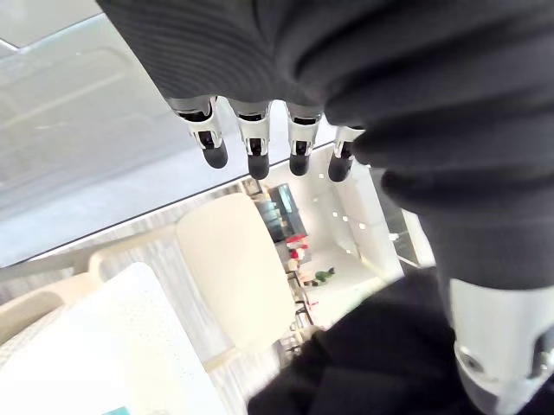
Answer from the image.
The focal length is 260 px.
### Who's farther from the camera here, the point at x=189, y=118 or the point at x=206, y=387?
The point at x=206, y=387

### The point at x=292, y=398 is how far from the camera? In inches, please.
5.3 inches

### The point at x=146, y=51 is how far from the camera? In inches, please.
2.8 inches

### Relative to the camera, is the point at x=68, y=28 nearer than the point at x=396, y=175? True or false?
False

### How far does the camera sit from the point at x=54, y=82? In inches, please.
9.7 inches

